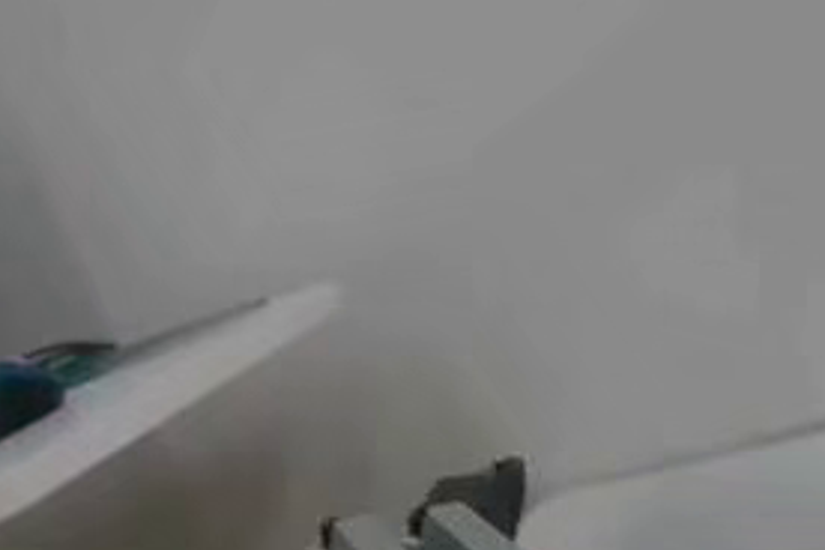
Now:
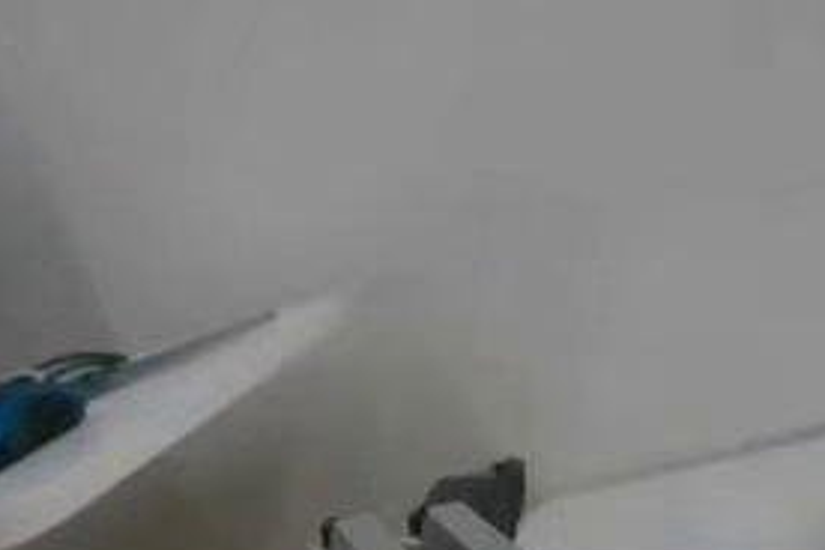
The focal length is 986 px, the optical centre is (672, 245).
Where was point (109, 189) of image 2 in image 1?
[101, 175]
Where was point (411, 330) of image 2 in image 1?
[410, 319]
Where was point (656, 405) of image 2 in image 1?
[663, 395]
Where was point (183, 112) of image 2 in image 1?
[177, 94]
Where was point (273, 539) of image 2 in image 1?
[270, 536]
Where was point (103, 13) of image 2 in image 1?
out of view
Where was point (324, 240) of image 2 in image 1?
[321, 226]
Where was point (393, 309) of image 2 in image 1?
[391, 297]
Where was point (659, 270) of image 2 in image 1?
[666, 255]
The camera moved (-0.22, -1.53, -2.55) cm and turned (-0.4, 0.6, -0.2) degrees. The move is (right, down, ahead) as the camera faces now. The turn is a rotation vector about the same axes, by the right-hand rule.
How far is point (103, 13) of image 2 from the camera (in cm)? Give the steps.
Match in image 1: out of view, so can't triangulate
Depth by eye ≈ 73.2 cm
